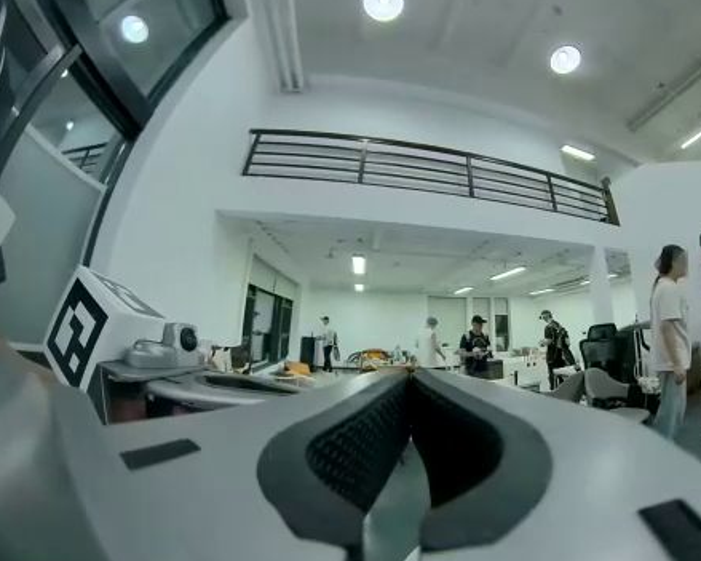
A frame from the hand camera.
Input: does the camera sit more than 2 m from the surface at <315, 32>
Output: yes
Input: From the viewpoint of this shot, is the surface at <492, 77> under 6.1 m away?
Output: yes
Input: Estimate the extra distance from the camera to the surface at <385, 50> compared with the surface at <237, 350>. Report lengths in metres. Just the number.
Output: 0.97
